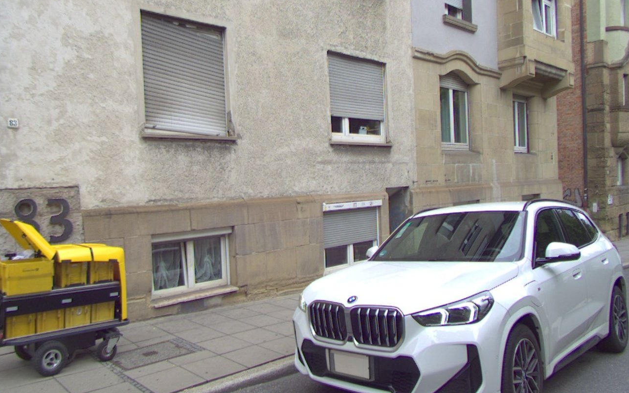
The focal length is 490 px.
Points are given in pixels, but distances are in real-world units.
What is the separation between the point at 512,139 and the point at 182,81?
11.1 meters

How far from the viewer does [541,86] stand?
1673 cm

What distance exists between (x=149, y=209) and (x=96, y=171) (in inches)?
34.5

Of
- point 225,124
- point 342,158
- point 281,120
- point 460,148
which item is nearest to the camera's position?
point 225,124

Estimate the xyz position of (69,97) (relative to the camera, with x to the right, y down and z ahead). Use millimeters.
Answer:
(-3054, -1190, 5709)

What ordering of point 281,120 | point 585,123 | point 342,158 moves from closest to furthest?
point 281,120
point 342,158
point 585,123

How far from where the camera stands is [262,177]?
8042 millimetres

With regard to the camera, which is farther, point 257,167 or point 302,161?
point 302,161

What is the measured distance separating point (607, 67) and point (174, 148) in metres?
20.3

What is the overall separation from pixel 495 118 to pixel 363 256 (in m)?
10.8

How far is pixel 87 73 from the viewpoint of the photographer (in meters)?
5.89

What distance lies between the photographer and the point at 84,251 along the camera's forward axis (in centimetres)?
473

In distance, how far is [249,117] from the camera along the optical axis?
7.88 m

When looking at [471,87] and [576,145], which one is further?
[576,145]

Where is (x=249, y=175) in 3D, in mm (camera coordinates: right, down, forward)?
(-1075, -327, 7859)

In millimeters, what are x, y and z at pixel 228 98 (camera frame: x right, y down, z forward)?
(-1363, -1489, 7563)

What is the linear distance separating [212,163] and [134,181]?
1304 mm

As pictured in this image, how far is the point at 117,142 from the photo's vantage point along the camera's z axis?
618 cm

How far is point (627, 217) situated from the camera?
23315 millimetres

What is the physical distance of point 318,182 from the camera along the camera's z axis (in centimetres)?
900

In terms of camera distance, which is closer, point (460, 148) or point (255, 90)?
point (255, 90)

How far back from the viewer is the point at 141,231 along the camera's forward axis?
632cm

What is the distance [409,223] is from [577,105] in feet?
64.9
